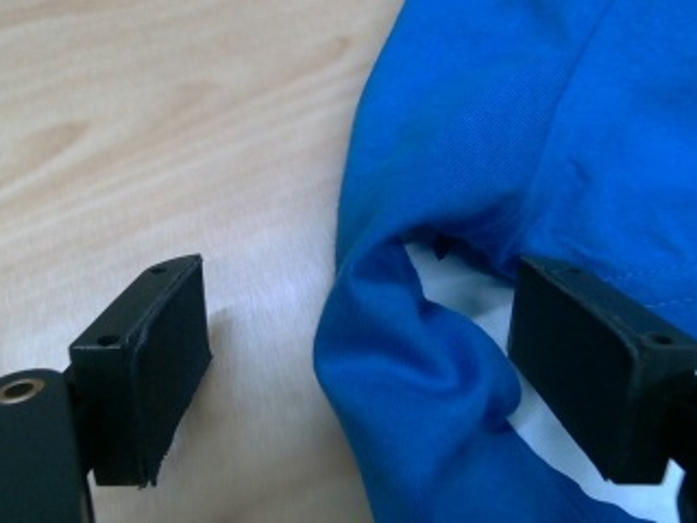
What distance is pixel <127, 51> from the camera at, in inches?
6 in
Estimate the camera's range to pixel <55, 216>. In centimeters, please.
11 cm
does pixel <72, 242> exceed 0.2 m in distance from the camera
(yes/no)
No
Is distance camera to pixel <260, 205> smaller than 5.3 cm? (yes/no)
No
